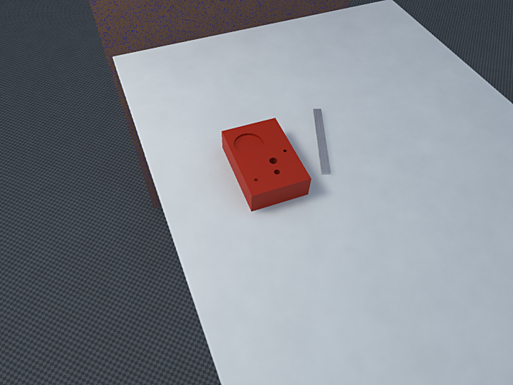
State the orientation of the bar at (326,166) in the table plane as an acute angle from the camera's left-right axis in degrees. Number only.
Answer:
90
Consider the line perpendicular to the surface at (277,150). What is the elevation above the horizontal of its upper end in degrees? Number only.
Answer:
90
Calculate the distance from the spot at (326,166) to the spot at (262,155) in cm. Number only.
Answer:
10.0
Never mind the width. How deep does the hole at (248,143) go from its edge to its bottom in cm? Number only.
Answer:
0.4
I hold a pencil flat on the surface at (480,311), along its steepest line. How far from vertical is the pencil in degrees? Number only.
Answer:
90
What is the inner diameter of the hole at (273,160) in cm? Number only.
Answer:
1.1
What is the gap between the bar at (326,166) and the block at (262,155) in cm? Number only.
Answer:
3.4
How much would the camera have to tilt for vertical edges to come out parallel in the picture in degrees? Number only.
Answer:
53
